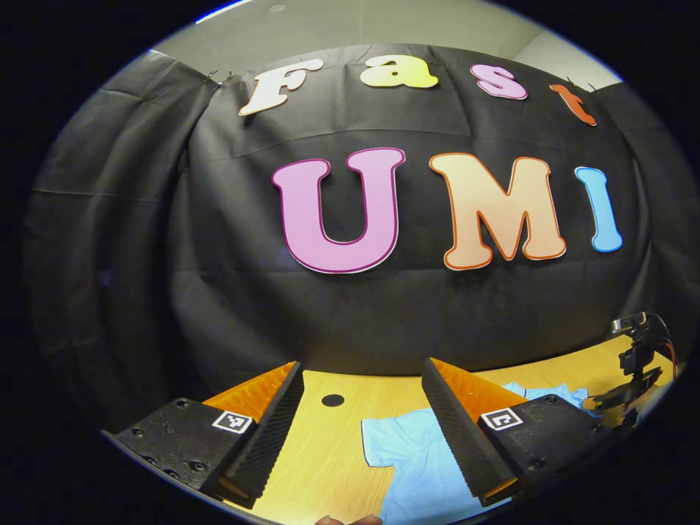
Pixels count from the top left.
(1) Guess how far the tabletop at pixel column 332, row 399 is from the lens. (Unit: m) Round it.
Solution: Close to 0.44 m.
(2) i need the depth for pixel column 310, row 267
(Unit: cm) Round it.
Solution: About 52 cm.
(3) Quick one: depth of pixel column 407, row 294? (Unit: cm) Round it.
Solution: 49 cm, roughly.
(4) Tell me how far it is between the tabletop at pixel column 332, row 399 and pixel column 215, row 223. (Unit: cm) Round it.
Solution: My estimate is 58 cm.
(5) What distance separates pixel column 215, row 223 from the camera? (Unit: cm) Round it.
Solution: It's roughly 55 cm from the lens.
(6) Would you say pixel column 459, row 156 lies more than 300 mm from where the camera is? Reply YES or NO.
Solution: YES
